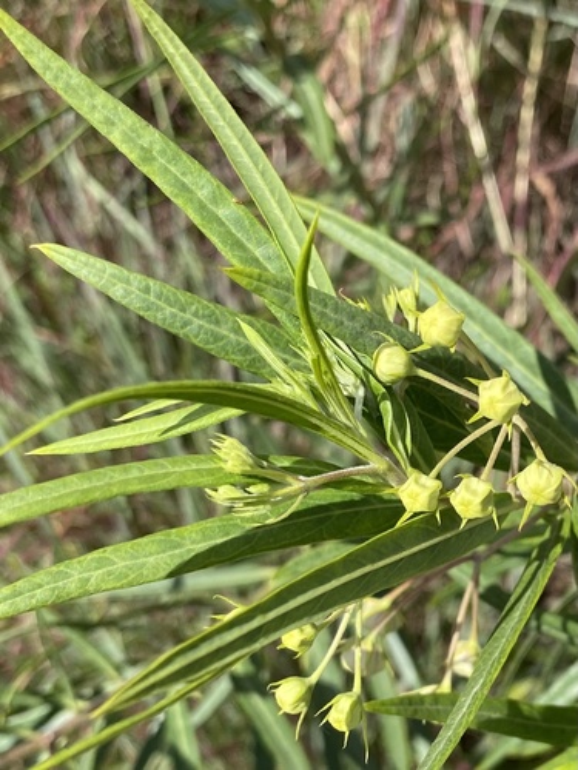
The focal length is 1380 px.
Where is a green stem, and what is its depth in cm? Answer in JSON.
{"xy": [463, 445], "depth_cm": 19.3}
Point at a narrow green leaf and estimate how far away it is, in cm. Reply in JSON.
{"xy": [312, 599], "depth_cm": 18.8}
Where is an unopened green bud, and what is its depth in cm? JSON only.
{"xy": [498, 399], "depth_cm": 19.0}
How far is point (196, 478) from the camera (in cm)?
20.3
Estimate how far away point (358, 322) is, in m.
0.196
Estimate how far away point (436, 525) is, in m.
0.201
